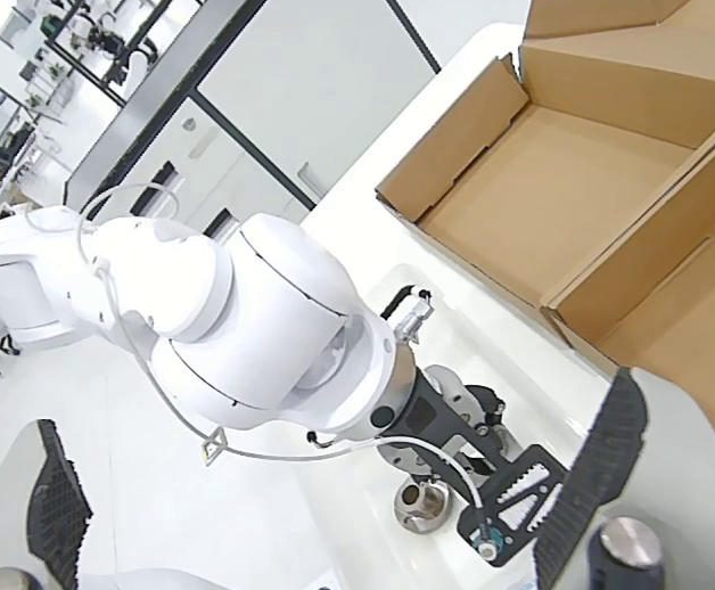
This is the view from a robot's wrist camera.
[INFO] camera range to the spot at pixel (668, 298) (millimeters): 436
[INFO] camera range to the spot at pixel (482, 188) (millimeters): 664
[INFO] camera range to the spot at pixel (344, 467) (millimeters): 549
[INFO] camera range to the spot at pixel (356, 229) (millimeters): 789
